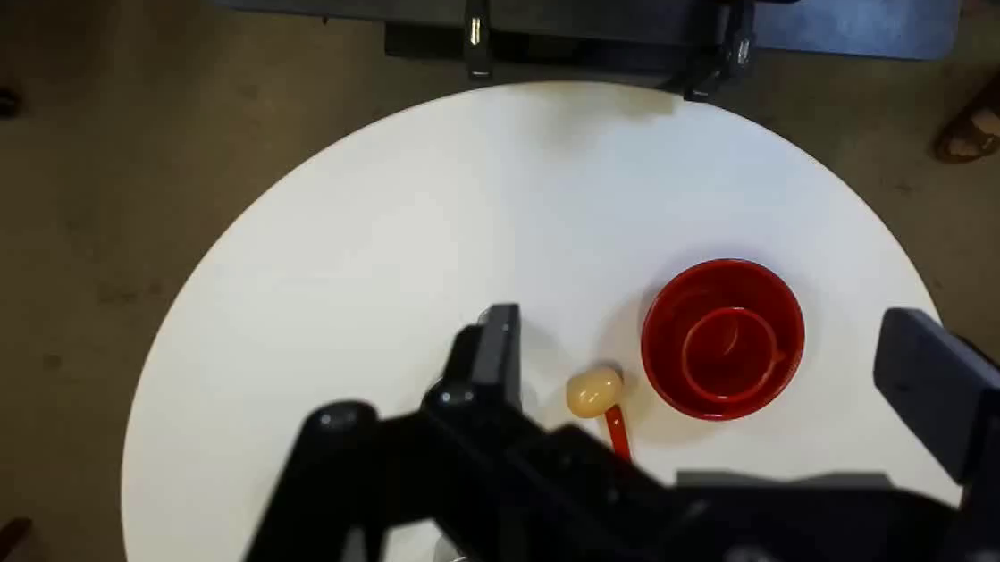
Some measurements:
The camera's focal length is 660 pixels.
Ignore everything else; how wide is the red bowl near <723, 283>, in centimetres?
15.0 centimetres
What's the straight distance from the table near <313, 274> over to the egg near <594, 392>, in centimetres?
30.0 centimetres
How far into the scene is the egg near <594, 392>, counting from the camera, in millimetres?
647 millimetres
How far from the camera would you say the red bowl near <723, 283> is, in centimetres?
63.8 centimetres
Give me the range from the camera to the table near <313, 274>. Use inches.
25.4 inches
